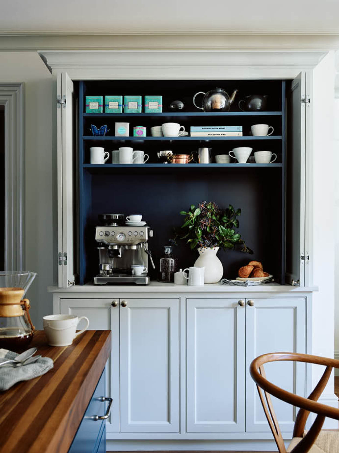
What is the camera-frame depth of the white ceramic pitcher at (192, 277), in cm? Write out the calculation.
Edges: (183, 275), (204, 275)
Physical span across the line of sight ~ 13.3 cm
Span in pixels = 204 - 183 = 21 px
Focal length ~ 390 px
Distance = focal length * physical span / span in pixels = 390 * 13.3 / 21 = 247.0 cm
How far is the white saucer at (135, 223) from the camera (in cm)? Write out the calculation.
Edges: (125, 224), (146, 223)
Physical span across the line of sight ~ 14.0 cm
Span in pixels = sqrt((146 - 125)**2 + (224 - 223)**2) = 21 px
Distance = focal length * physical span / span in pixels = 390 * 14.0 / 21 = 260.0 cm
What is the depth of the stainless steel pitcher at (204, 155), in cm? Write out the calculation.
Edges: (204, 147), (204, 164)
Physical span across the line of sight ~ 10.9 cm
Span in pixels = 164 - 147 = 17 px
Distance = focal length * physical span / span in pixels = 390 * 10.9 / 17 = 250.1 cm
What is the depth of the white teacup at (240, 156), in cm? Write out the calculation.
Edges: (228, 153), (251, 153)
Physical span across the line of sight ~ 14.8 cm
Span in pixels = 251 - 228 = 23 px
Distance = focal length * physical span / span in pixels = 390 * 14.8 / 23 = 251.0 cm
